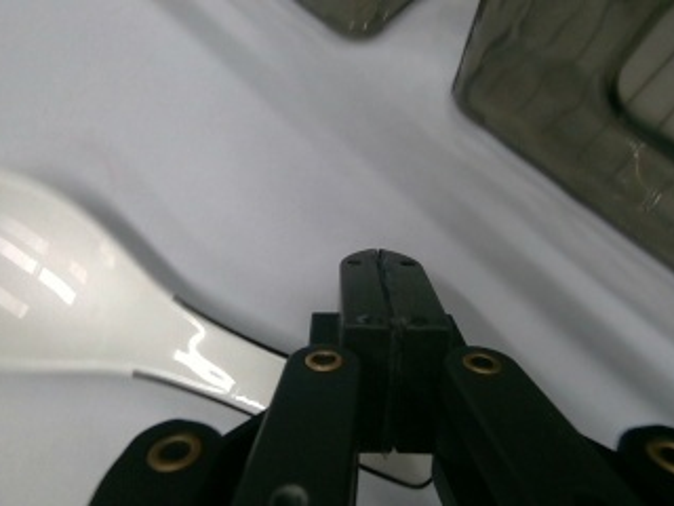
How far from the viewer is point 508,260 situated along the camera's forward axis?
4.48 inches

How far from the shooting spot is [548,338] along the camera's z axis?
0.107 metres

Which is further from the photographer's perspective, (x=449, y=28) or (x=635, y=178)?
(x=449, y=28)

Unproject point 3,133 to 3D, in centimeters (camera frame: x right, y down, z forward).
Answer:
(-9.8, -3.5, 13.2)

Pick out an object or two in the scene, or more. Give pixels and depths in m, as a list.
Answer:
- white ceramic soup spoon (22, 279): 0.100 m

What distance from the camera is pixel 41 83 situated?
137 mm

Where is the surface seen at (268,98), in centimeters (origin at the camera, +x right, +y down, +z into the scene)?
(-2.0, -4.5, 13.2)

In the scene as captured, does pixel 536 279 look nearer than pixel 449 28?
Yes

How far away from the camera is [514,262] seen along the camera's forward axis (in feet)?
0.373

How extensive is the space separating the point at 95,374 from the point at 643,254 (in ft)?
0.447

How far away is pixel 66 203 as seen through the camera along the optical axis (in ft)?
0.398

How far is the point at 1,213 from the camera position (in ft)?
0.348

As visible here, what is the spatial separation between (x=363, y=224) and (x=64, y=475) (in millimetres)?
91

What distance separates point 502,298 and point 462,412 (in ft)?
0.190

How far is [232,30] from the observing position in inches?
5.56

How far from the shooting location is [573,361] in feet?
0.346

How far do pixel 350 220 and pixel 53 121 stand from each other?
0.305 feet

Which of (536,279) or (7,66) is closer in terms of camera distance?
(536,279)
